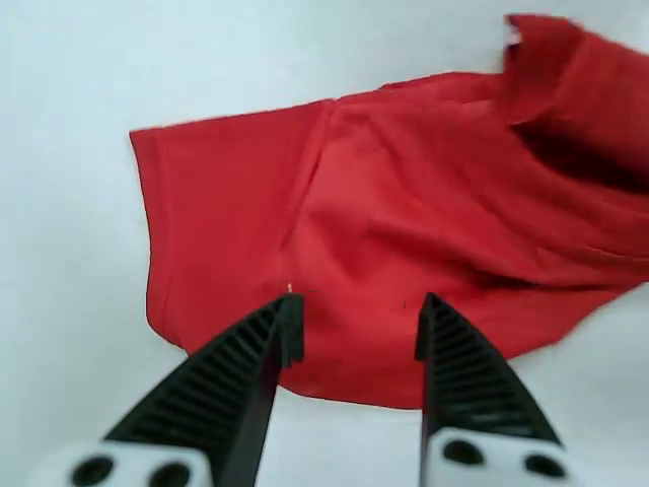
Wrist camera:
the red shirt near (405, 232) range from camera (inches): 8.7
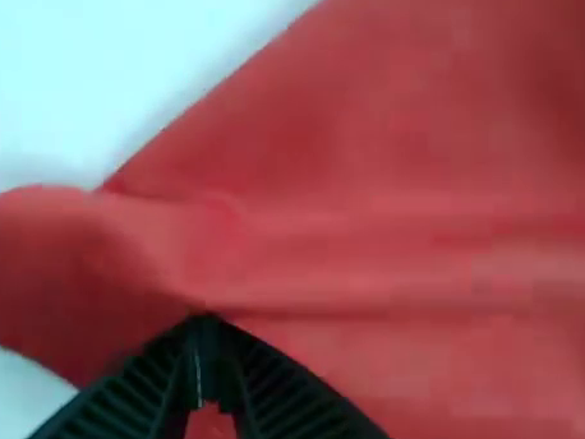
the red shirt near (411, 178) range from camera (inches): 5.3
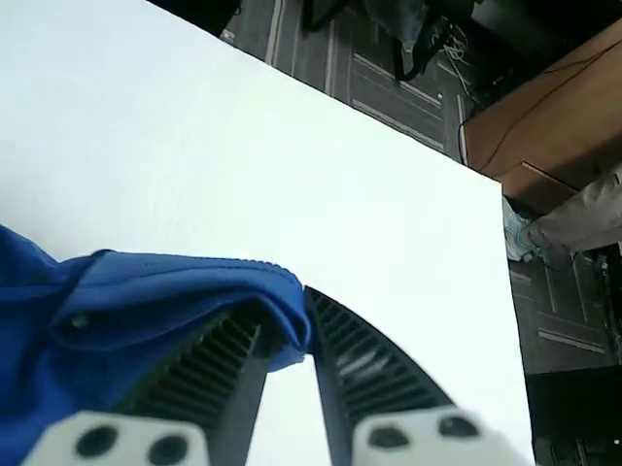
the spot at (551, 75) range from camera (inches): 60.0
